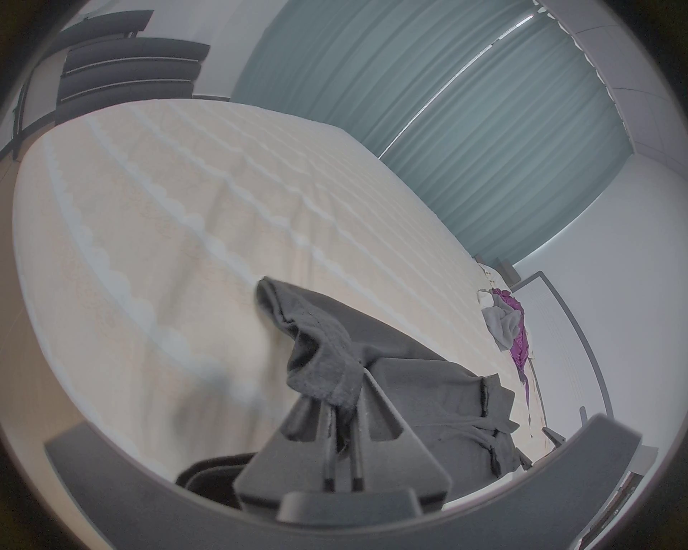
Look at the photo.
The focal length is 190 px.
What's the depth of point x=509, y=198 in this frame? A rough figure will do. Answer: ~120 cm.
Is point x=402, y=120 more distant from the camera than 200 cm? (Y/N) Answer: N.
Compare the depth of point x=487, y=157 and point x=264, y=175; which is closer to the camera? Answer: Point x=264, y=175.
